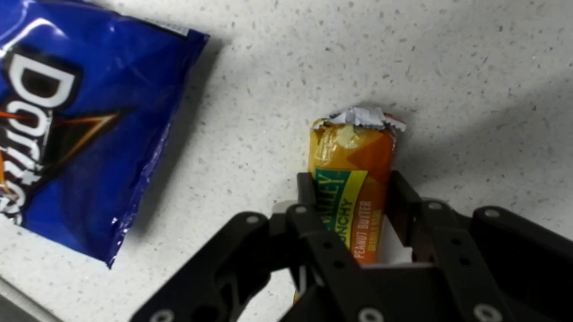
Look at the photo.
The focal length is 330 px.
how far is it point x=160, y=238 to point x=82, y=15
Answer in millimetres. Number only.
129
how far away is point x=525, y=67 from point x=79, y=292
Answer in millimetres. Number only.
295
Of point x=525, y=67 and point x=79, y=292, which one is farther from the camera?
point x=79, y=292
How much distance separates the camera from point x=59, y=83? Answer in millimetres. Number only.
129
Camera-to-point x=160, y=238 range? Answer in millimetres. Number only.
201
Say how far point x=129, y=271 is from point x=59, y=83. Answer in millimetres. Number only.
132
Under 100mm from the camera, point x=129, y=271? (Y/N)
N
